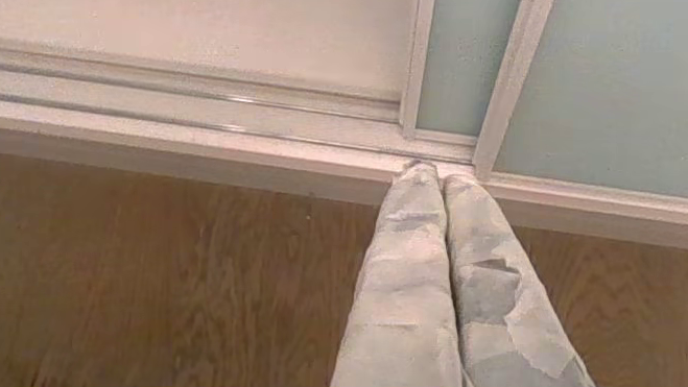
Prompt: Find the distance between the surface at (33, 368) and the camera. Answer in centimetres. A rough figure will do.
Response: 72

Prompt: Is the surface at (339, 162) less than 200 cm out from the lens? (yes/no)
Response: yes

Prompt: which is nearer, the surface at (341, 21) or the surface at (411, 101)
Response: surface at (411, 101)

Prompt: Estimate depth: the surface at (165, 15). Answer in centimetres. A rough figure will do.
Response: 84

